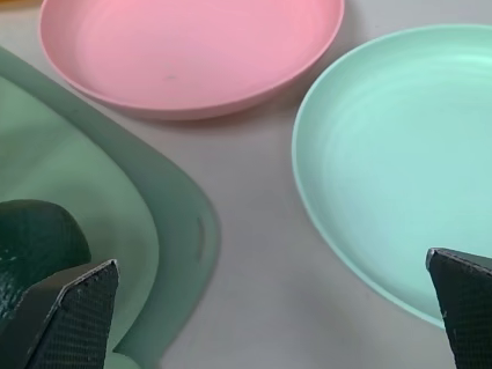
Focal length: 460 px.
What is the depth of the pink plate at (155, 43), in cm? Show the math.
Physical size ≈ 17.4 cm
Opposite edges: (42, 43), (330, 43)
Size in the image = 330 − 42 = 288 px
Depth = focal length × physical size / size in the image = 460 × 17.4 / 288 = 27.8 cm
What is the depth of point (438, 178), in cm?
22.7
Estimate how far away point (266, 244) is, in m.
0.22
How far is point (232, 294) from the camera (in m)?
0.21
